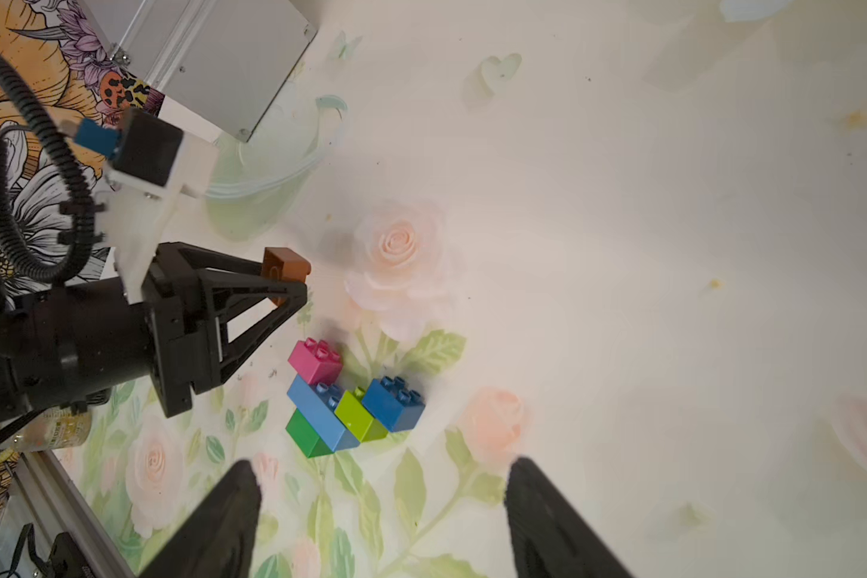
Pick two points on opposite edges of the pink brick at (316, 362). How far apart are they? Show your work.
Actual size ≈ 4.4 cm
Endpoints: (296, 343), (335, 380)
Apparent size = √((335 - 296)² + (380 - 343)²) = 54 px
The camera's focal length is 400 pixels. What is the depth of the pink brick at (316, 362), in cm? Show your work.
Distance from the camera = focal length × actual size / apparent size = 400 × 4.4 / 54 = 32.6 cm
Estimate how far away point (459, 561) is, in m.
0.27
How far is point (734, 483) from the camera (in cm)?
20.9
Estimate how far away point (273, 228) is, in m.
0.46
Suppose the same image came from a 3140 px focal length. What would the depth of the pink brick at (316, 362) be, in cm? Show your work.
Distance from the camera = focal length × actual size / apparent size = 3140 × 4.4 / 54 = 255.9 cm
